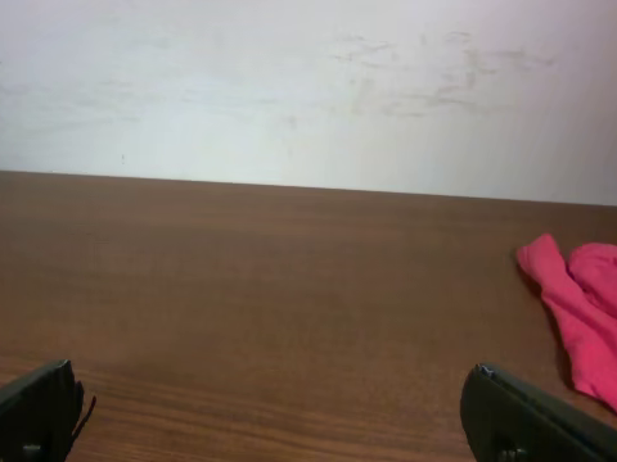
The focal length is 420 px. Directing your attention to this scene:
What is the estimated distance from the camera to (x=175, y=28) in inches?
20.95

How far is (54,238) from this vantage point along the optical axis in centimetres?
47.5

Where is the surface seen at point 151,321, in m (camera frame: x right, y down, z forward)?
(-0.140, 0.080, 0.359)

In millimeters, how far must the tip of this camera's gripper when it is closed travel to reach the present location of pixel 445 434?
232

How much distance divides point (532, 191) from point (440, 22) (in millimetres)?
267

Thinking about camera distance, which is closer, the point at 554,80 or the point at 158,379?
the point at 158,379

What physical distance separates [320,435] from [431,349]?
123 millimetres

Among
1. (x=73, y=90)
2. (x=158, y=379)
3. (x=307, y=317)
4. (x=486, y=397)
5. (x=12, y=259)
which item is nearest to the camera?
(x=486, y=397)

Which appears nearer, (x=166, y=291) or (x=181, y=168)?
(x=166, y=291)

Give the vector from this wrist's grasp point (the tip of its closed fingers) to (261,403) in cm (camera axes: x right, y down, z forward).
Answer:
(-2.4, 8.7, 19.7)

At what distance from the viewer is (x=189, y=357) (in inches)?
12.81

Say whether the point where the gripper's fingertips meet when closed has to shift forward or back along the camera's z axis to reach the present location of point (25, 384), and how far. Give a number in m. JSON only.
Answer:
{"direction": "back", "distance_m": 0.022}

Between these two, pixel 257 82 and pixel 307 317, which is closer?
pixel 307 317

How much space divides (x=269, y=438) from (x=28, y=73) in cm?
61.2

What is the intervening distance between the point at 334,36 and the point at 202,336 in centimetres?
39.8

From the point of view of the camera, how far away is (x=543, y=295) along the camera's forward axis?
40.5 centimetres

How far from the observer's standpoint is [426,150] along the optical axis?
0.589 m

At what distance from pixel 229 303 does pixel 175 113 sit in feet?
1.096

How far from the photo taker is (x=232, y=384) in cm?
30.5

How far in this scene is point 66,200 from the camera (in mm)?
563

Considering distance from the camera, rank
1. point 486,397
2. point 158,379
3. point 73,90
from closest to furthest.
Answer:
1. point 486,397
2. point 158,379
3. point 73,90

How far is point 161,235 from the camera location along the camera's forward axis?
1.607 feet

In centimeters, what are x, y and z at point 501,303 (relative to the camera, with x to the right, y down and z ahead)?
(17.8, 6.7, 40.4)

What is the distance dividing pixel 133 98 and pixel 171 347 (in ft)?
1.329

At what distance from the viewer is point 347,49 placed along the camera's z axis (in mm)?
532

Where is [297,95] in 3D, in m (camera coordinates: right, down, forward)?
(-0.016, -0.183, 0.564)

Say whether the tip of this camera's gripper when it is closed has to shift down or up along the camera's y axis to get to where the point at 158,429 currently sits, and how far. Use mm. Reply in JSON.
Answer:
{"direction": "down", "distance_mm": 98}
